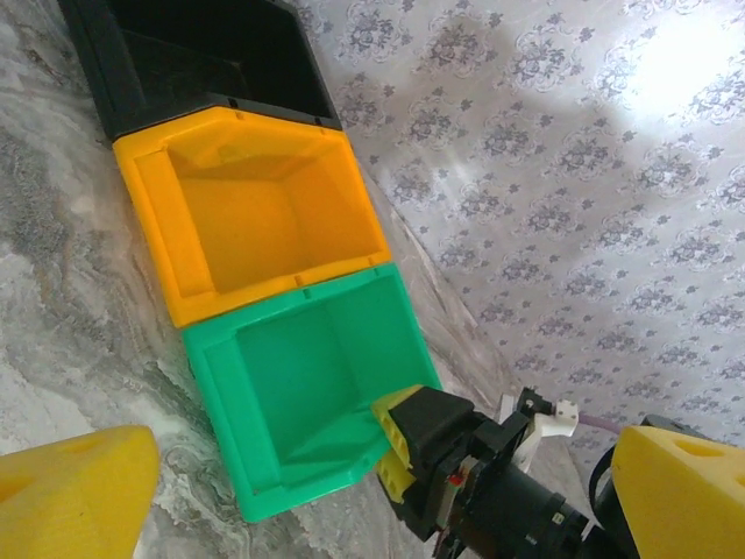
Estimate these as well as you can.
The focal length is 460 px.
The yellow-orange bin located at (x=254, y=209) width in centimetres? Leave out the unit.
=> 12
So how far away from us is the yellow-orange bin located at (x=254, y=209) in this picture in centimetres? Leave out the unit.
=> 39
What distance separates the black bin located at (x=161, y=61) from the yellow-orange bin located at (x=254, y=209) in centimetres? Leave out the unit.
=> 14
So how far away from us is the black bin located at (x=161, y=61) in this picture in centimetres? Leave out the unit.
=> 36
